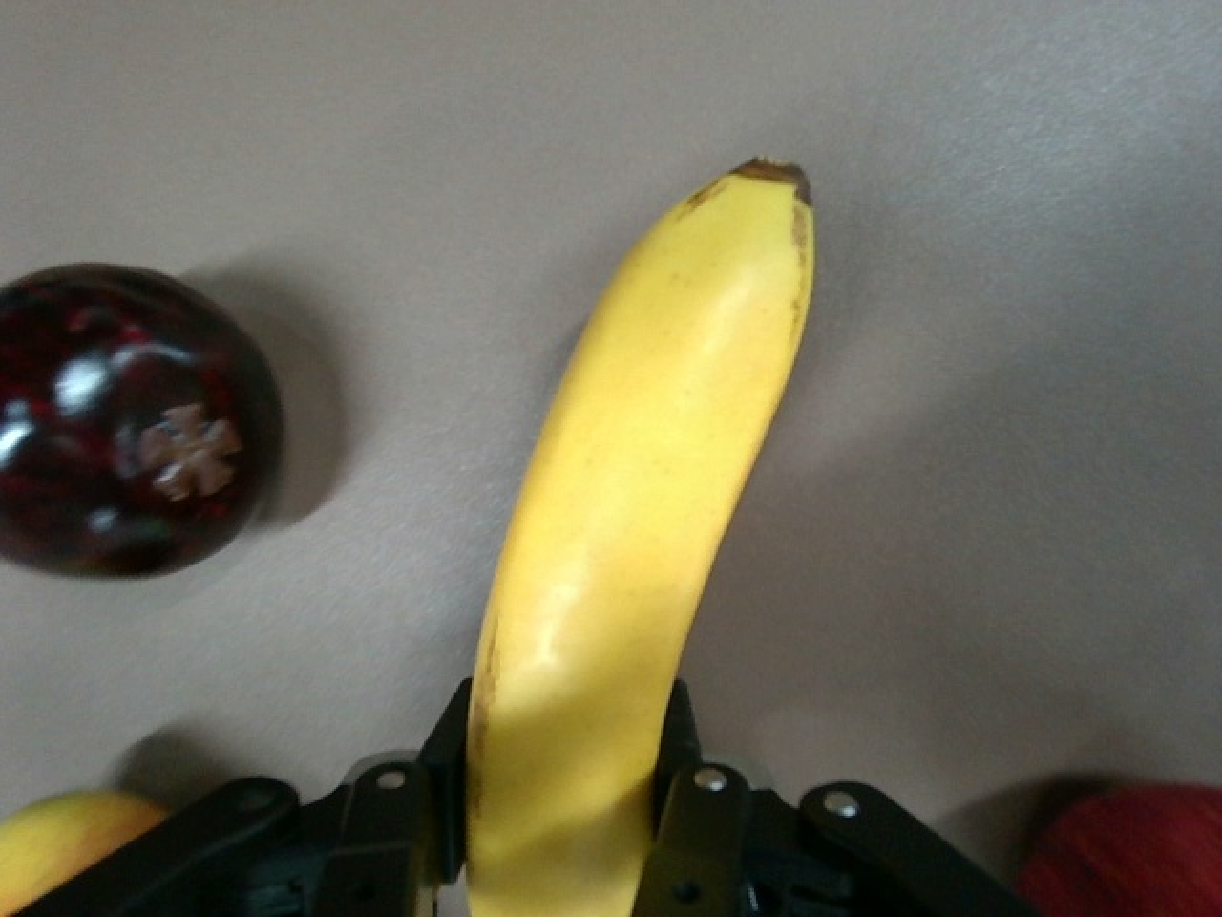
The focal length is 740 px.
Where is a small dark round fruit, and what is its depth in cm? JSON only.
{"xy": [142, 425], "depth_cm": 12.8}
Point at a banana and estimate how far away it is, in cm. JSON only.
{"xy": [680, 363], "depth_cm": 11.9}
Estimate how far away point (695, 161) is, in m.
0.16
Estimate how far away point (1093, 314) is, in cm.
15.5
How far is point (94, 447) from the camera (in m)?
0.13
